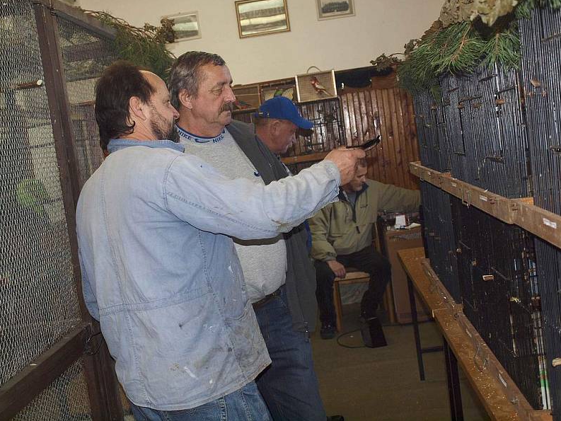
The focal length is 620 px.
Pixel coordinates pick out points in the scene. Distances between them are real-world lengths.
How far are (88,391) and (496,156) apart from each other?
159 centimetres

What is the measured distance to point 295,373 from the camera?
2577mm

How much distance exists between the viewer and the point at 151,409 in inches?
66.3

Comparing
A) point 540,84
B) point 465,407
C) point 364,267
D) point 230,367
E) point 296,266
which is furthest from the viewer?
point 364,267

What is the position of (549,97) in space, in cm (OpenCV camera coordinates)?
(59, -25, 135)

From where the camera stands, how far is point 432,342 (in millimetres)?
5226

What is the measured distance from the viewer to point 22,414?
1.69m

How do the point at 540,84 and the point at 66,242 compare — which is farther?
the point at 66,242

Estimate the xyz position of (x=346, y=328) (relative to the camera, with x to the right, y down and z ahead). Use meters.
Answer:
(0.64, 1.15, 6.03)

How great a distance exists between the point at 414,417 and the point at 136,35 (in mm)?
2775

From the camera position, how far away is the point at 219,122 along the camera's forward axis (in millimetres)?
2518

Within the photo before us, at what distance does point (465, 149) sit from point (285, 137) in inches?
56.8

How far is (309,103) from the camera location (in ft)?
22.9

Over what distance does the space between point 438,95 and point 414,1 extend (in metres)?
4.50

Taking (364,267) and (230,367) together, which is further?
(364,267)

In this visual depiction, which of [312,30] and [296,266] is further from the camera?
[312,30]

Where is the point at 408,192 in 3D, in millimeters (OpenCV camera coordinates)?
(1259, -174, 6069)

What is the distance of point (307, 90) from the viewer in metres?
6.73

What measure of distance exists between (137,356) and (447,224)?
184 cm

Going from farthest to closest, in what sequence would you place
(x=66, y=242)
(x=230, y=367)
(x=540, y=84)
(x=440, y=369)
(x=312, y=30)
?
(x=312, y=30) > (x=440, y=369) > (x=66, y=242) > (x=230, y=367) > (x=540, y=84)

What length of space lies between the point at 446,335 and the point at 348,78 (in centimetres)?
466

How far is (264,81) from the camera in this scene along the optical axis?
22.7 feet

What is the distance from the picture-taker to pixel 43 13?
2086 millimetres
